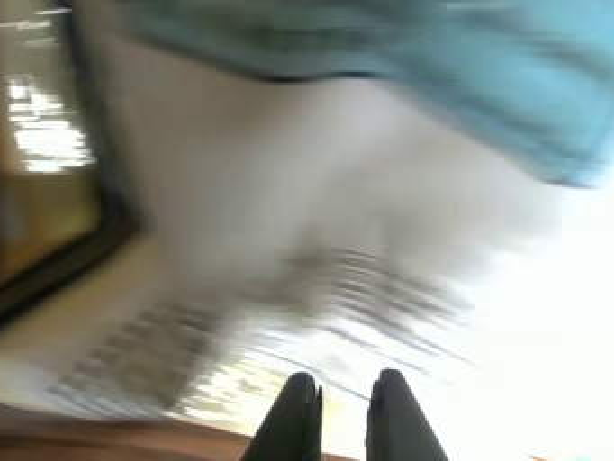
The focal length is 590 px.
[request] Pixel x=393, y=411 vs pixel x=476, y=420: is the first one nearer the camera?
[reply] yes
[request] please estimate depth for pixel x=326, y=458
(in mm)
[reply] 151
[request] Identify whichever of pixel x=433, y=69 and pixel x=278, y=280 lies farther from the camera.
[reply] pixel x=278, y=280
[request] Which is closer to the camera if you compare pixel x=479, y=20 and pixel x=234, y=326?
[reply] pixel x=479, y=20
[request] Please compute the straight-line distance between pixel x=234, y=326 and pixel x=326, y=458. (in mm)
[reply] 50
